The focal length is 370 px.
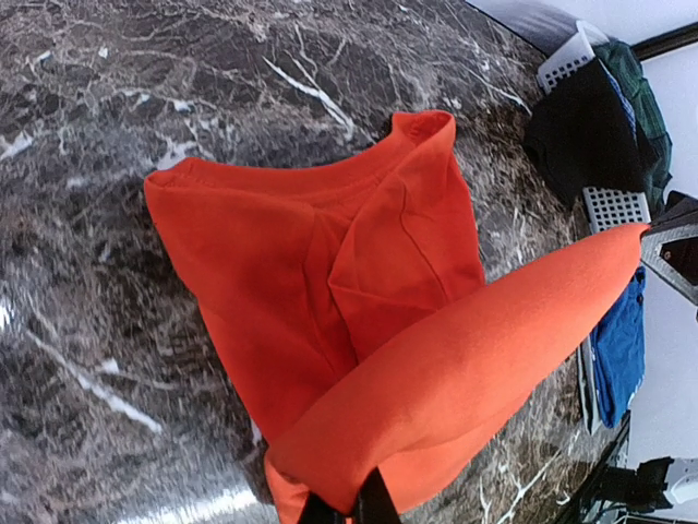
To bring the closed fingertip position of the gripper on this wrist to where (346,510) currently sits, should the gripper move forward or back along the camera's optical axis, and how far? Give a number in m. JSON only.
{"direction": "back", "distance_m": 0.025}

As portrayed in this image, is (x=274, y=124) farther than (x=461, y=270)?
No

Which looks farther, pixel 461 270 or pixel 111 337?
pixel 461 270

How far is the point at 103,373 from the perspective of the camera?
0.152 metres

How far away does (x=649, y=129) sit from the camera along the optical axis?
1.498 feet

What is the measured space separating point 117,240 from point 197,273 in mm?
46

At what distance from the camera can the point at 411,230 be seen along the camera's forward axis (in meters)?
0.248

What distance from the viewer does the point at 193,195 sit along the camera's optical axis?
0.174 m

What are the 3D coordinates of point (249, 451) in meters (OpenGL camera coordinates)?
(-0.051, -0.105, -0.188)

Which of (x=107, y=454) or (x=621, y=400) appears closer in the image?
(x=107, y=454)

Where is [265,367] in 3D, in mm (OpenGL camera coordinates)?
(-39, -54, -187)

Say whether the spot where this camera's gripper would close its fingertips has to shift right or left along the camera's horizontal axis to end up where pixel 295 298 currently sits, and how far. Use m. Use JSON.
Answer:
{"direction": "left", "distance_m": 0.027}

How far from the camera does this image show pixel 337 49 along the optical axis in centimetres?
25.3

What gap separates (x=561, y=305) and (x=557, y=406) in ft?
1.144

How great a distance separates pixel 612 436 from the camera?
519 millimetres

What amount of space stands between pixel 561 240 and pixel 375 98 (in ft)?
1.013

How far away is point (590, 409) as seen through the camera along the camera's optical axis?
0.412 metres

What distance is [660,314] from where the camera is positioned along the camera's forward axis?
55.8cm

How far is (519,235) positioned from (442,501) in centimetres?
26.7

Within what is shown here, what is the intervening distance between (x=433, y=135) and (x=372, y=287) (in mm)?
125

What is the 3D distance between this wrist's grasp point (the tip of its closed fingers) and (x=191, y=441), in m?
0.119

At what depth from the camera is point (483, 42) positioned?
0.381 m

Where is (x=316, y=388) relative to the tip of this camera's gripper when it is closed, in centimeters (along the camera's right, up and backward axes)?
(-1.5, -1.3, -10.2)

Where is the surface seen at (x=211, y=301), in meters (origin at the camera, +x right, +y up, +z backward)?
(-0.064, -0.019, -0.179)

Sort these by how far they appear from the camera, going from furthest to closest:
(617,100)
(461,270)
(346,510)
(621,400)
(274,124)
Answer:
(621,400) > (617,100) > (461,270) > (274,124) > (346,510)

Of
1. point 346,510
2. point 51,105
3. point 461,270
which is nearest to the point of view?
point 346,510

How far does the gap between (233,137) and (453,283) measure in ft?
0.570
